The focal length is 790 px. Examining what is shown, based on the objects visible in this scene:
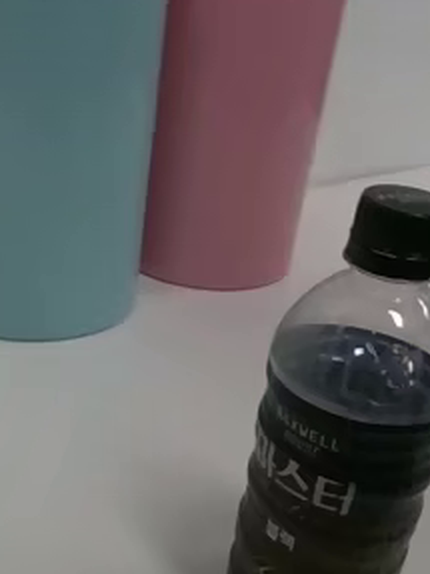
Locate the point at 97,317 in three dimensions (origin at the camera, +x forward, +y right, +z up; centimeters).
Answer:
(52.4, -7.9, -2.1)

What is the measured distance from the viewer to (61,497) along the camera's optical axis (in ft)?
1.228

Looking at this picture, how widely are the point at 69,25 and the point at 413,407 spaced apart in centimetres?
28.6

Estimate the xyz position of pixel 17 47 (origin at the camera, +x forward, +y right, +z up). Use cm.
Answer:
(42.9, -10.5, 12.5)

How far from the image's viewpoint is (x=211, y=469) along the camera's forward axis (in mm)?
409

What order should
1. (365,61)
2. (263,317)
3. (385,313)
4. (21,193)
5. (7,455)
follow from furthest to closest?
1. (365,61)
2. (263,317)
3. (21,193)
4. (7,455)
5. (385,313)

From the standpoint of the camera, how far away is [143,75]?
478 mm

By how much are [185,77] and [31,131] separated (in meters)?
0.138

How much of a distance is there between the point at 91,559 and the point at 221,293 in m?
0.304

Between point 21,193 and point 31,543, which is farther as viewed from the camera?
point 21,193

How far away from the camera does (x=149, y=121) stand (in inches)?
19.92

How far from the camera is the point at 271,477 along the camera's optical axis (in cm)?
28.4

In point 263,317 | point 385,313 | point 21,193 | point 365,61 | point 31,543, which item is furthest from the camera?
point 365,61

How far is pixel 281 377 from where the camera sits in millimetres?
270

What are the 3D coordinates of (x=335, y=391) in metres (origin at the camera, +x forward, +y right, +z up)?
(0.256, 0.039, -0.034)

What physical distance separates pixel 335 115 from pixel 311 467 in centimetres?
64.1

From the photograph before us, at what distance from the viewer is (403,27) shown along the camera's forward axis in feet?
2.851

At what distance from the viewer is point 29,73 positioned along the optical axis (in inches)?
17.17

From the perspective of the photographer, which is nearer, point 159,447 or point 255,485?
point 255,485

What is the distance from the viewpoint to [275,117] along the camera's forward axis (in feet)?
1.859

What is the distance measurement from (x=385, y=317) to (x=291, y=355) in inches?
1.33

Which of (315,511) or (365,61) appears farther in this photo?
(365,61)

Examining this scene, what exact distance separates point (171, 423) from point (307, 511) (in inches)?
7.08
